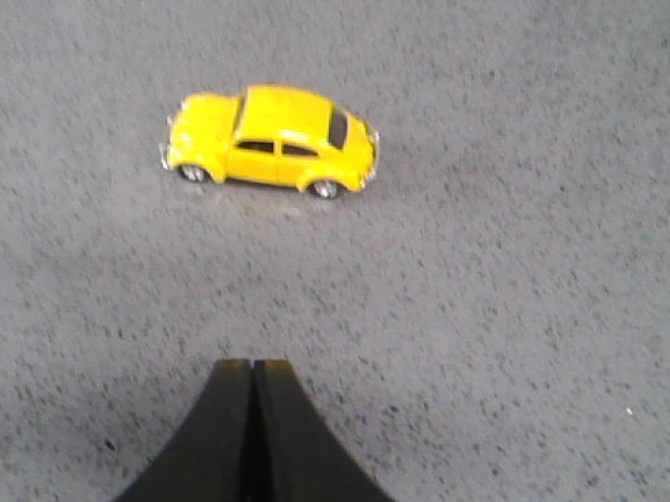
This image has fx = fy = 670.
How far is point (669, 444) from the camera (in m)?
0.277
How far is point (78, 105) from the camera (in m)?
0.383
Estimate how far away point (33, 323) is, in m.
0.309
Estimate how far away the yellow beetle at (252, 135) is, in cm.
34.6
